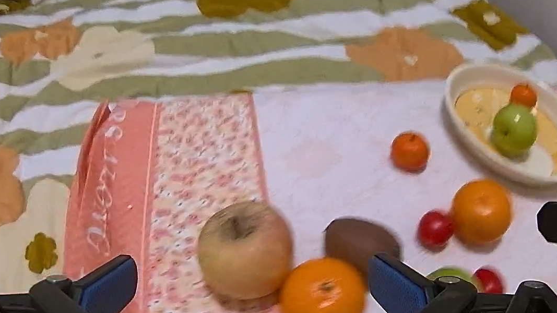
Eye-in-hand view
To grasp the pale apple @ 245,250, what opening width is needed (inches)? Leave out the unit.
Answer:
2.7
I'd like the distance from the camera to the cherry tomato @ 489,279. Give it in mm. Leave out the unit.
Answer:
259
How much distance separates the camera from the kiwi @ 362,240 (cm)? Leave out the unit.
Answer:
28.1
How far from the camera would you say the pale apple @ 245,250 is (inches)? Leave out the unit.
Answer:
10.1
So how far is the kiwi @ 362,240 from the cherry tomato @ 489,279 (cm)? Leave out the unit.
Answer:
11.4
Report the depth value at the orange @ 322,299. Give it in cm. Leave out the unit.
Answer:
24.2
